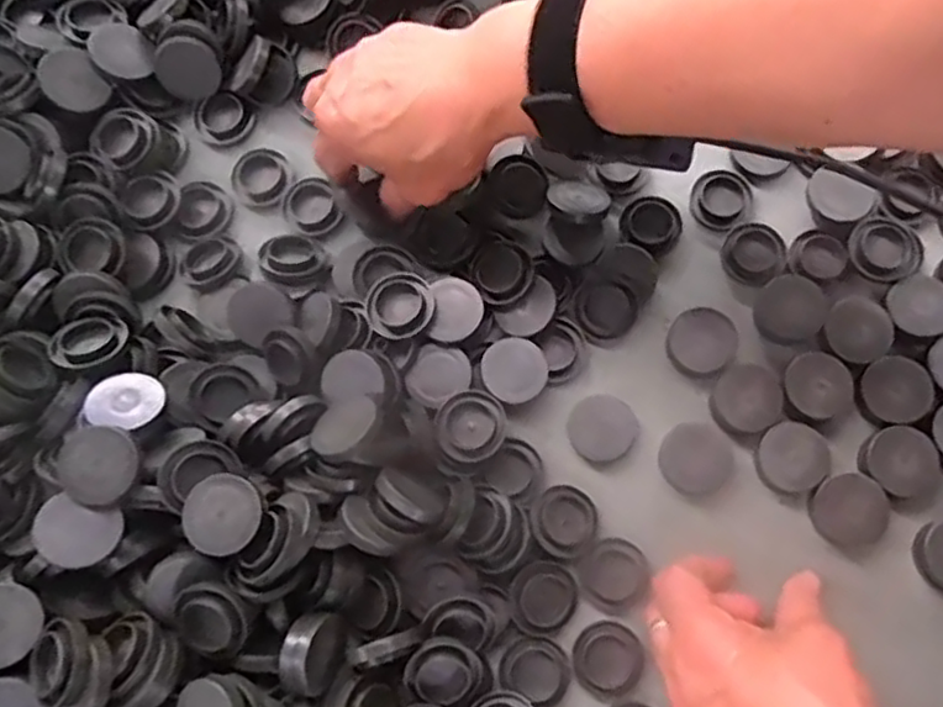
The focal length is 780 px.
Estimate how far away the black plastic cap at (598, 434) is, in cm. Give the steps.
Edges: (566, 430), (639, 430)
Physical span ≈ 3.6 cm
Span in pixels = 639 - 566 = 73 px
Distance = focal length * physical span / span in pixels = 780 * 3.6 / 73 = 38.5 cm
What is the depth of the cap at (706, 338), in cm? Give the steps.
Edges: (665, 343), (738, 343)
Physical span ≈ 3.7 cm
Span in pixels = 738 - 665 = 73 px
Distance = focal length * physical span / span in pixels = 780 * 3.7 / 73 = 39.5 cm
